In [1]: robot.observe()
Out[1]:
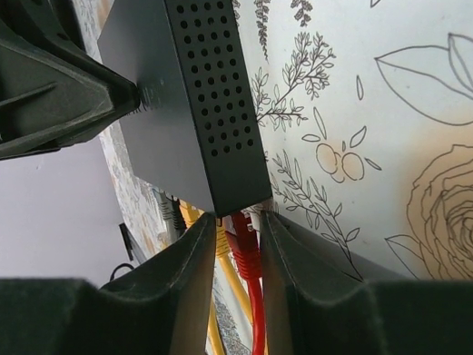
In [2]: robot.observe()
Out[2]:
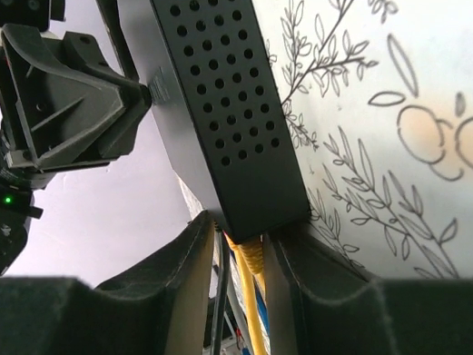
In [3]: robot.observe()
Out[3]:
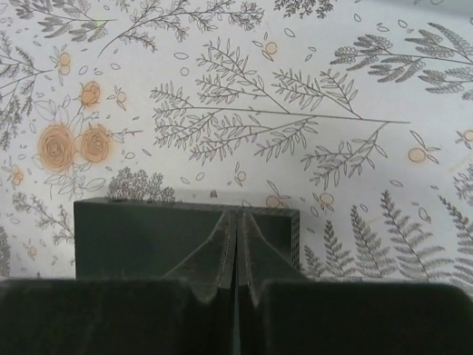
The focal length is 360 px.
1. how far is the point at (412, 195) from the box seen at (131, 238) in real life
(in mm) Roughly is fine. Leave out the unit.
176
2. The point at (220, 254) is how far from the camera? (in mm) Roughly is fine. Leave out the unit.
97
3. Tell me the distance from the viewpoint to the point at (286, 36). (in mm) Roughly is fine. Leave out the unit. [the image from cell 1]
105
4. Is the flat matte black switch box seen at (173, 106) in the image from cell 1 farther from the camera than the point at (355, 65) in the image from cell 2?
Yes.
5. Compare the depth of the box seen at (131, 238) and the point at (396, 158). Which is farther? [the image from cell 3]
box seen at (131, 238)
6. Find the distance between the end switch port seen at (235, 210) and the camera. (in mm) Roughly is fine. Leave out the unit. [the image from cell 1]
135
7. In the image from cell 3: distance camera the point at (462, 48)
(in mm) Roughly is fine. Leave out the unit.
184
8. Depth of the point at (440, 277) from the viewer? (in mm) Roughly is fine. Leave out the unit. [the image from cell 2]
61
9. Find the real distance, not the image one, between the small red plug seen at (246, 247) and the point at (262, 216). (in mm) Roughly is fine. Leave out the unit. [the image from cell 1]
14
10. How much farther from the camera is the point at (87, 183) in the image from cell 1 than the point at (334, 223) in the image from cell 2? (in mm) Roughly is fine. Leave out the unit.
654
